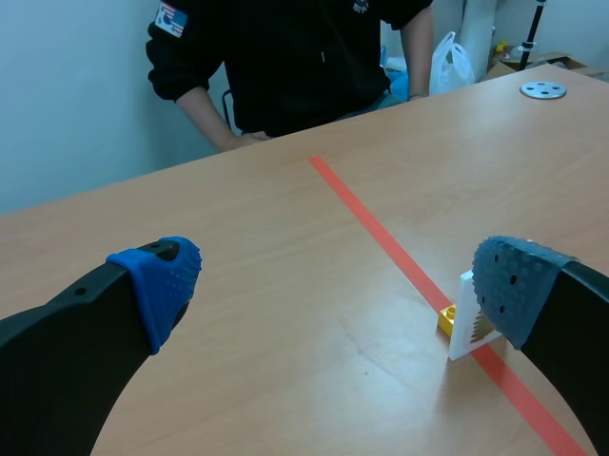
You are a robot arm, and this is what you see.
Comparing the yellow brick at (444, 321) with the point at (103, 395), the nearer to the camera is the point at (103, 395).
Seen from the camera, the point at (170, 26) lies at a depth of 0.730 metres.
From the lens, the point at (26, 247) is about 0.481 metres away.
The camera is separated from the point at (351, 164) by 0.559 metres.
